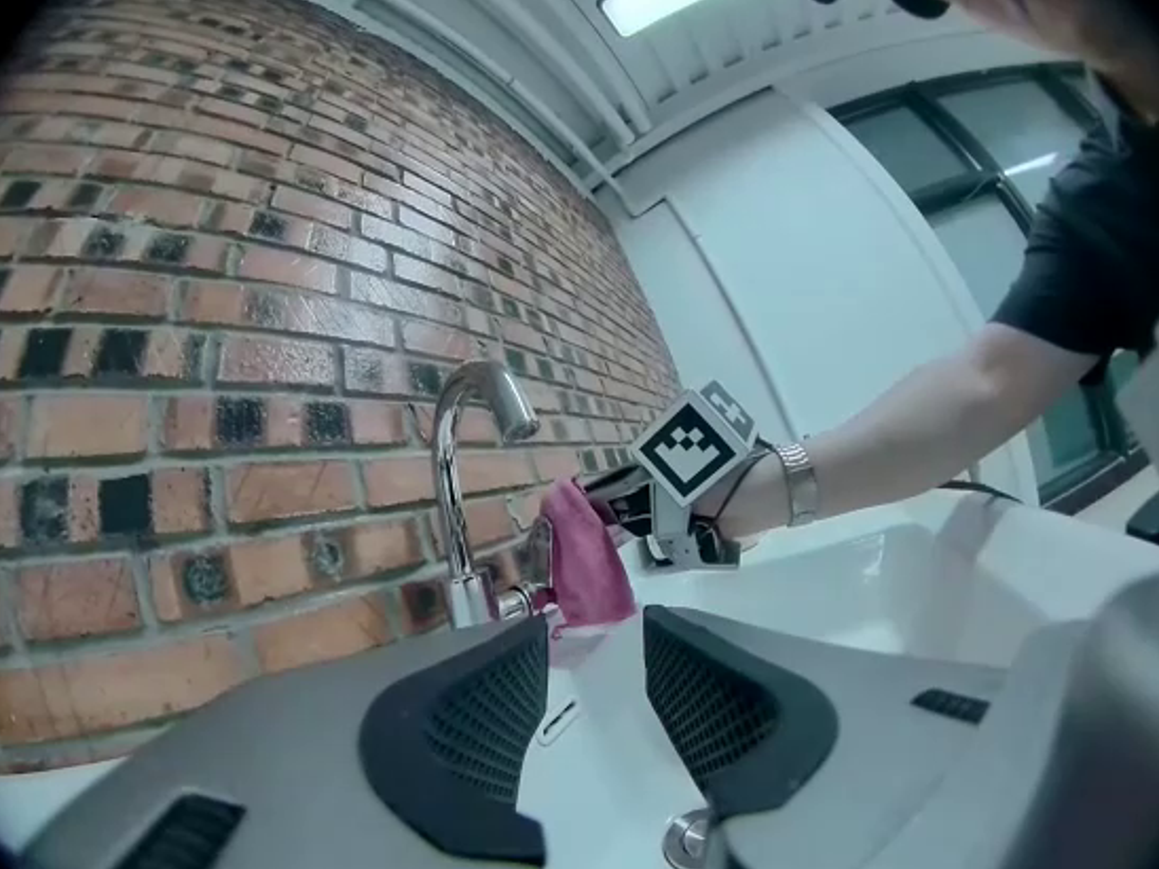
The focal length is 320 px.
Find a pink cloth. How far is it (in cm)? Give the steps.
Position in the image: (591, 580)
Opposite edges: (550, 489), (600, 622)
Apparent size = √((600 - 550)² + (622 - 489)²) = 142 px
True size ≈ 13.3 cm
Depth = focal length × true size / apparent size = 320 × 13.3 / 142 = 30.0 cm
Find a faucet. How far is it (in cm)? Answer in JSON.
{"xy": [472, 601], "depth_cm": 24.1}
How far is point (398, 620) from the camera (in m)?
0.249
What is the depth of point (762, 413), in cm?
132.8
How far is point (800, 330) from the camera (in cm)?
121.7
